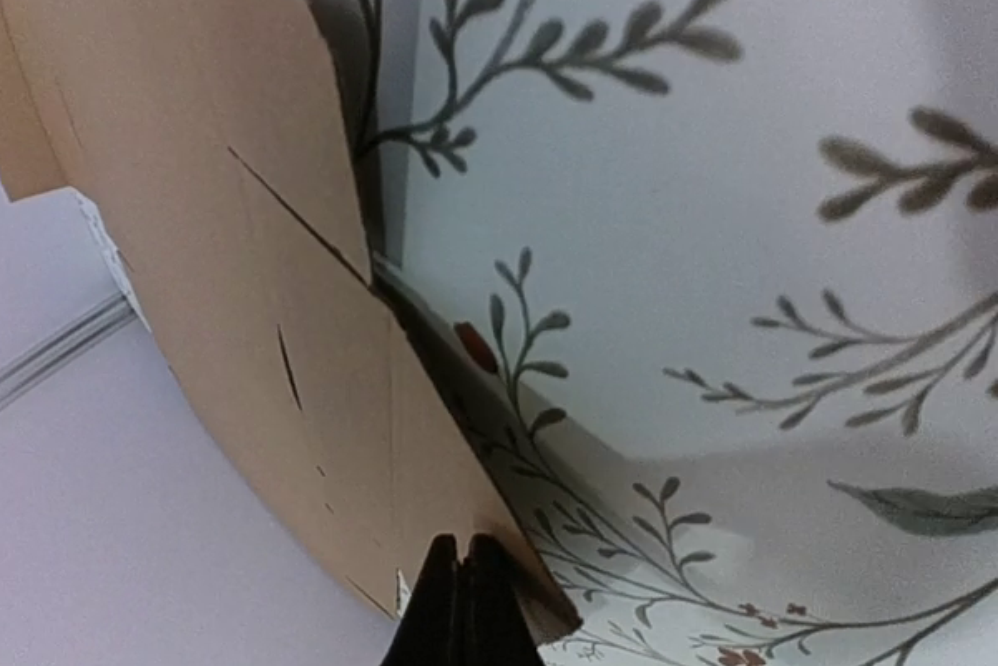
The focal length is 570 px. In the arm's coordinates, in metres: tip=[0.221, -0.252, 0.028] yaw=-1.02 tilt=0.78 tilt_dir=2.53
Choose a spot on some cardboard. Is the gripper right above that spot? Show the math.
Cardboard: at (136, 68)
Going straight down, the gripper lands at: (548, 472)
Offset right in the image ≈ -0.152 m
Offset up in the image ≈ 0.050 m
Image right, in the arm's axes = (cos(yaw), sin(yaw)) = (cos(-1.02), sin(-1.02)) = (0.523, -0.852)
Image up, in the arm's axes = (-sin(yaw), cos(yaw)) = (0.852, 0.523)
Move = offset right × image right + offset up × image up = -0.152 × (0.523, -0.852) + 0.050 × (0.852, 0.523) = (-0.037, 0.156) m
Goal = tip + move = (0.221, -0.252) + (-0.037, 0.156) = (0.184, -0.096) m
Length of the move = √((-0.037)² + 0.156²) = 0.160 m
Lined up (within 0.02 m)? 0.160 ≥ 0.02, so no
